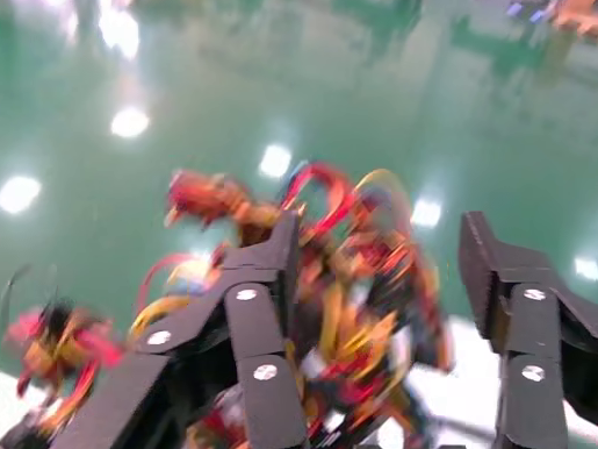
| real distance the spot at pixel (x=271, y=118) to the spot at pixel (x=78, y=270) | 110.9 cm |
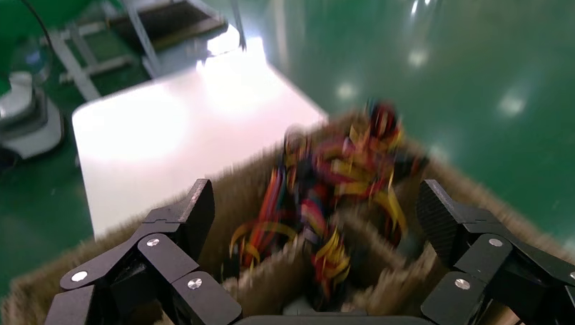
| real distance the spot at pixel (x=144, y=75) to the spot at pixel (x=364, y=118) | 197.5 cm |
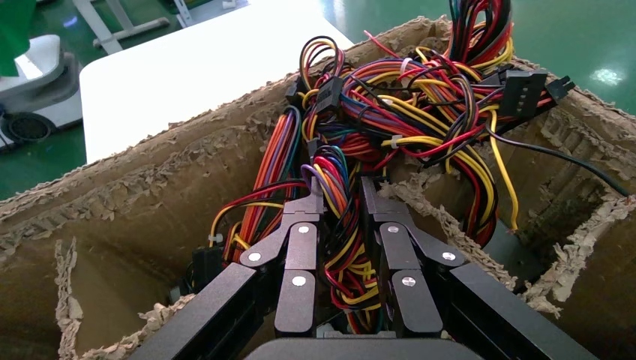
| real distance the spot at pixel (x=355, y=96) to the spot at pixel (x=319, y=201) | 7.3 cm |
